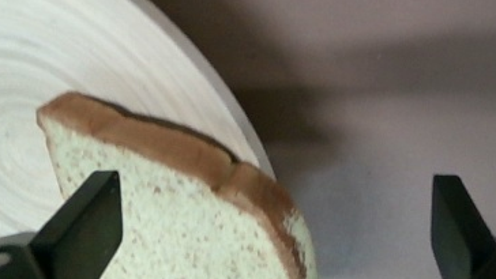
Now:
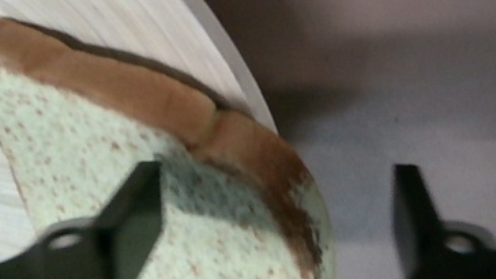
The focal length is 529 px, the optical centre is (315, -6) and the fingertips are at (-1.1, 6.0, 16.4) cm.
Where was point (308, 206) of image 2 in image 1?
[297, 233]
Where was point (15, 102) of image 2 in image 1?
[80, 157]
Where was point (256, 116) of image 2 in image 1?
[261, 168]
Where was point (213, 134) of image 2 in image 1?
[229, 180]
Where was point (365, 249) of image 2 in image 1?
out of view
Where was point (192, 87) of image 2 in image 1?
[215, 146]
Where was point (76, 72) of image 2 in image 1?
[130, 134]
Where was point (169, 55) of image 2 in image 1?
[198, 122]
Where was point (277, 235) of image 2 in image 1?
[274, 254]
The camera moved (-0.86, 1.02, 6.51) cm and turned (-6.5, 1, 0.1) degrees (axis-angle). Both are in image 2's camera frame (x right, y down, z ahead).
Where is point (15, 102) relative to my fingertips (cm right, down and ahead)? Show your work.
Match in image 1: (80, 157)
Lens distortion: small
Corrected for the turn = (80, 157) rotated by (6.5, -1, -0.1) degrees = (76, 95)
Shift in x = 76 − 15 = 61 px
Pixels from centre = 76 − 315 = -239 px
Depth = (focal length × move right − pixels from centre × move ahead) / shift = (529 × (-0.86) − (-239) × 6.51) / 61 = (-454.94 − (-1555.89)) / 61 = 1100.95 / 61 = 18.0 cm
Right of the camera = (x − centre x) × depth / focal length = (15 − 315) × 18.0 / 529 = -10.2 cm
Down from the camera = (y − centre y) × depth / focal length = (102 − (-6)) × 18.0 / 529 = 3.7 cm
Offset = (right, down, depth) − fingertips = (-10.2, 3.7, 18.0) − (-1.1, 6.0, 16.4) = (-9.1, -2.3, 1.6) cm
Is that point where the fingertips would close? no
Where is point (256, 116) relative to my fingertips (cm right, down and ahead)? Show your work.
Match in image 1: (261, 168)
Lens distortion: small, but there's too little parallax to triangulate reliably
Depth by eye ≈ 15.3 cm
Right of the camera = (x − centre x) × depth / focal length = (256 − 315) × 15.3 / 529 = -1.7 cm
Down from the camera = (y − centre y) × depth / focal length = (116 − (-6)) × 15.3 / 529 = 3.5 cm
Offset = (right, down, depth) − fingertips = (-1.7, 3.5, 15.3) − (-1.1, 6.0, 16.4) = (-0.6, -2.5, -1.1) cm
Is that point where the fingertips would close? no
